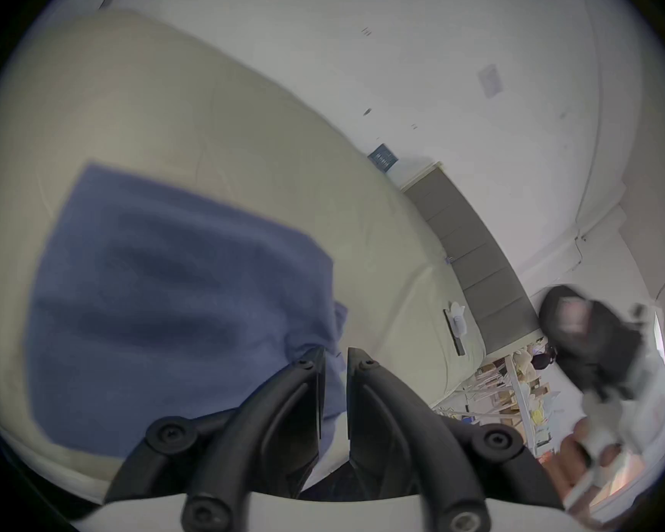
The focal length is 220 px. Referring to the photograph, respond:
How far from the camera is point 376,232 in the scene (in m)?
0.51

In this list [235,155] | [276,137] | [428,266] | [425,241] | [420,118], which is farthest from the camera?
[420,118]

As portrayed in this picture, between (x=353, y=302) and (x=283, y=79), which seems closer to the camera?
(x=353, y=302)

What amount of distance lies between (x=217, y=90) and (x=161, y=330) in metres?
0.46

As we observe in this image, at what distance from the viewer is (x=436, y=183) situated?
120.5cm

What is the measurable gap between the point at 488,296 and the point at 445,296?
332mm

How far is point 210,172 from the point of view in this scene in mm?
212

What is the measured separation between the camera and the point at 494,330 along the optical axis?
0.77m

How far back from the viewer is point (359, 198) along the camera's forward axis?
555mm

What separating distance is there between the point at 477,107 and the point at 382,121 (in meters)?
0.69

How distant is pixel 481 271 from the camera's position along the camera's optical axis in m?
0.90

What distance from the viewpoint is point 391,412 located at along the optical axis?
6.1 centimetres

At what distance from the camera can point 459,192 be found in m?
1.08

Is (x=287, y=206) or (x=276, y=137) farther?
(x=276, y=137)

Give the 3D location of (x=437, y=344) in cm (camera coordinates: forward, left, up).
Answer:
(46.5, -25.3, -19.2)

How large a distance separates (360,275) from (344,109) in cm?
100.6

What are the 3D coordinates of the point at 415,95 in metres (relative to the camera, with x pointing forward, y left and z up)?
(0.884, -0.448, 0.934)

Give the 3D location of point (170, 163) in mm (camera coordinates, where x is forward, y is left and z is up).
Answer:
(171, 173, 106)

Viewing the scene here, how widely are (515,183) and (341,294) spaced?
2.35m

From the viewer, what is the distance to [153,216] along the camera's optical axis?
13.0cm

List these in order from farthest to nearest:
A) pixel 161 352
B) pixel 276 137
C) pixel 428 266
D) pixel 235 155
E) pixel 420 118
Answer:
pixel 420 118, pixel 428 266, pixel 276 137, pixel 235 155, pixel 161 352

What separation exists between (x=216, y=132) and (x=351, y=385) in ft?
1.14
